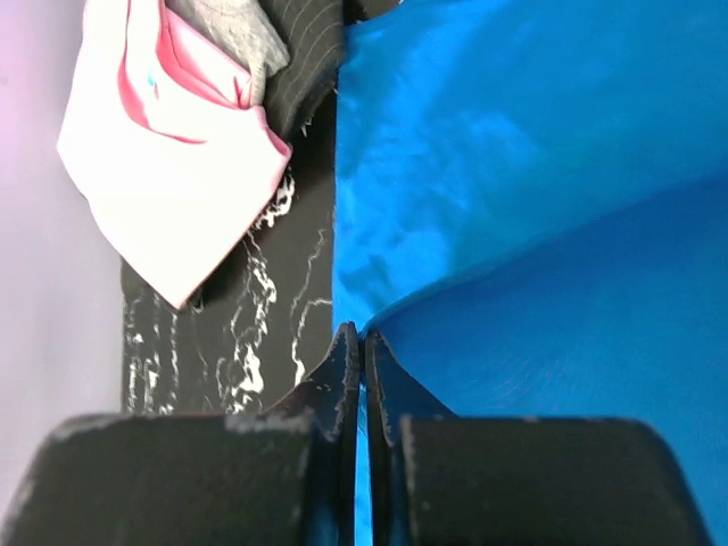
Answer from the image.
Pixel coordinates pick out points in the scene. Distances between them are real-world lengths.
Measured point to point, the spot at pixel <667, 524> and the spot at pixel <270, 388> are 14 inches apart.
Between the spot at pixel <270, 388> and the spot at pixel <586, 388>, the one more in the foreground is the spot at pixel <586, 388>.
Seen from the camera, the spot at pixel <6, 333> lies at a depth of 19 inches.
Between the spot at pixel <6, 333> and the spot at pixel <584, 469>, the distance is 24 inches.
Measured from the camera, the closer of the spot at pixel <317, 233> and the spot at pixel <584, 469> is the spot at pixel <584, 469>.
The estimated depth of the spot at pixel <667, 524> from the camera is 1 inch.
